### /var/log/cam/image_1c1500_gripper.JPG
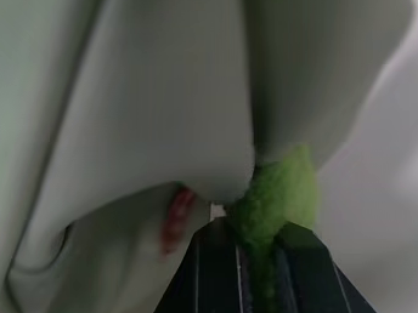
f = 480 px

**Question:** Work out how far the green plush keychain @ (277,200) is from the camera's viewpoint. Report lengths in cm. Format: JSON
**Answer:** {"answer_cm": 8.3}

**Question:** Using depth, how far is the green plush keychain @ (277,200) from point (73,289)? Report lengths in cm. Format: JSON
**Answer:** {"answer_cm": 4.0}

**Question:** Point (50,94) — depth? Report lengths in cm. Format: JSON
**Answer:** {"answer_cm": 6.3}

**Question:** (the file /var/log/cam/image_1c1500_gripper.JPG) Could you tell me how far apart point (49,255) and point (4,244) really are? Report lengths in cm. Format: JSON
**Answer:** {"answer_cm": 0.7}

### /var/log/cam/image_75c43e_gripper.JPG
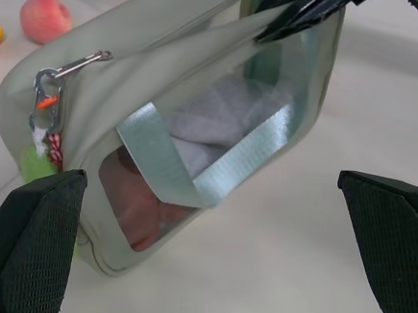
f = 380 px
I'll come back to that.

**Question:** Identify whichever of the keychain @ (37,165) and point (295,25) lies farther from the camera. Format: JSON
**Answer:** {"answer": "point (295,25)"}

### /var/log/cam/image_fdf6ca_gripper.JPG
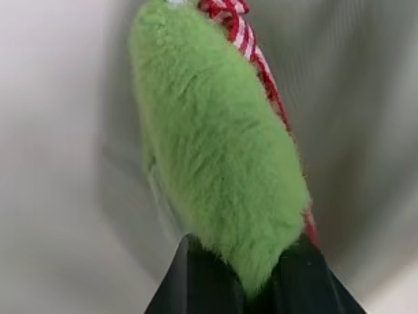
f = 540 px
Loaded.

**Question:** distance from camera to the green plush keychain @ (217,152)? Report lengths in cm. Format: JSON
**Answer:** {"answer_cm": 7.8}

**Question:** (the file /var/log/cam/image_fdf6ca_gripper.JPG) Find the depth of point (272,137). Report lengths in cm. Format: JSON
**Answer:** {"answer_cm": 8.0}

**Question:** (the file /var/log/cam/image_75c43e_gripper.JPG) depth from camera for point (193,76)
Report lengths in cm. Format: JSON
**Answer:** {"answer_cm": 21.3}

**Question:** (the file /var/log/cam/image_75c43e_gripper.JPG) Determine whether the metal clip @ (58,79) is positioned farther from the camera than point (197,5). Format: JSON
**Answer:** {"answer": false}

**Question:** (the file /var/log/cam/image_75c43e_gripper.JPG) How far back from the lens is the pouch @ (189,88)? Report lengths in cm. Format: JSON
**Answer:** {"answer_cm": 21.5}

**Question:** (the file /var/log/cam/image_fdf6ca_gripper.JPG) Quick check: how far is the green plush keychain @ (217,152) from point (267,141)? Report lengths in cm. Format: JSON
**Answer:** {"answer_cm": 0.7}

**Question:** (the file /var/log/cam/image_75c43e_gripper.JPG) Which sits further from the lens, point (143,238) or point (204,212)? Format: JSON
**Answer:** {"answer": "point (204,212)"}

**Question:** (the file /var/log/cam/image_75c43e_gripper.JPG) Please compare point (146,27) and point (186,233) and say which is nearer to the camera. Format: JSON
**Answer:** {"answer": "point (146,27)"}

